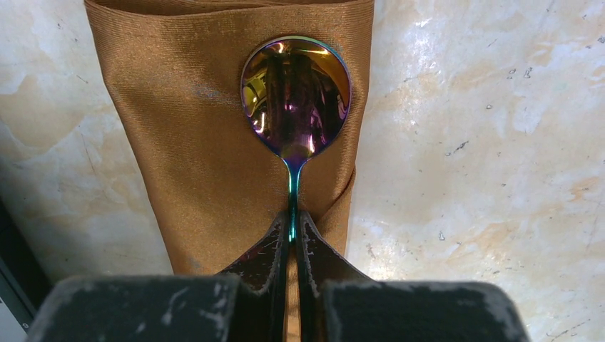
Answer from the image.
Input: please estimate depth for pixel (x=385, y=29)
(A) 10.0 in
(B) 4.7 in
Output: B
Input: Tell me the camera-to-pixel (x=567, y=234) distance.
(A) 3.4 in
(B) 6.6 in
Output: B
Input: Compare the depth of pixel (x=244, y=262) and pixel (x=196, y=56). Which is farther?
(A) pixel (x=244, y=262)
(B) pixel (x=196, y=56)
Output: B
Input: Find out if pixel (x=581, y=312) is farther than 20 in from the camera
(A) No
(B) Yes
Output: A
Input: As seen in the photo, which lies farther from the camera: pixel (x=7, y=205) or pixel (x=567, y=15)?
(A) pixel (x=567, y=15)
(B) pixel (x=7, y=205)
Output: B
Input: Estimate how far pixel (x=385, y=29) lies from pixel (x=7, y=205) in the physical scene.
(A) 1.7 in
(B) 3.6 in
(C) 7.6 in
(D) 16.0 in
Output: C
